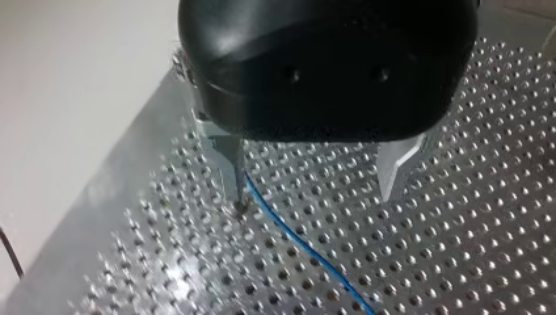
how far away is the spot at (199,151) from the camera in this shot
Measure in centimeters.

37.6 centimeters

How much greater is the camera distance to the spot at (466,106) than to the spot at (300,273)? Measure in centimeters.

8.0 centimeters

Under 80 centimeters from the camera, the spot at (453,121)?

yes

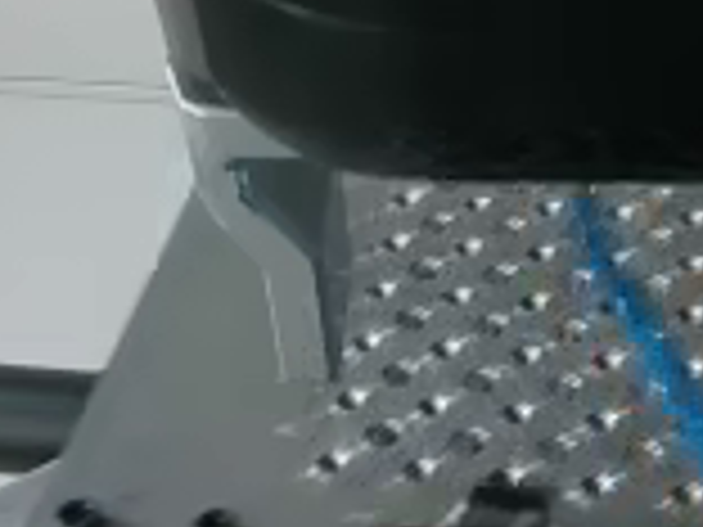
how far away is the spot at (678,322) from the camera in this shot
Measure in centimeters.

34.0 centimeters

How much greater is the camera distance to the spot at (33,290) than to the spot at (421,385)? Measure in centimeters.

110.3 centimeters

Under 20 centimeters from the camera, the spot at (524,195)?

no

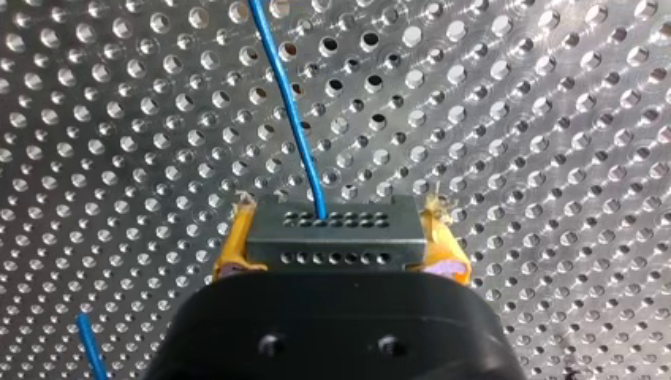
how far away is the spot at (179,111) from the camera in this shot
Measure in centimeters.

25.3 centimeters

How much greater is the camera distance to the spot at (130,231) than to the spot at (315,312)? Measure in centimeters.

22.2 centimeters

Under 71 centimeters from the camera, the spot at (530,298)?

yes

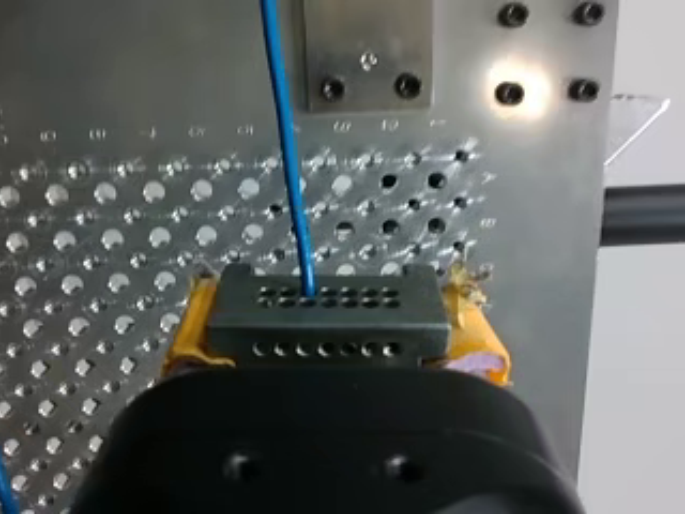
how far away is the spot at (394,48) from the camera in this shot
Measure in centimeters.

27.1 centimeters

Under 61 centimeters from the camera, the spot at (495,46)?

yes

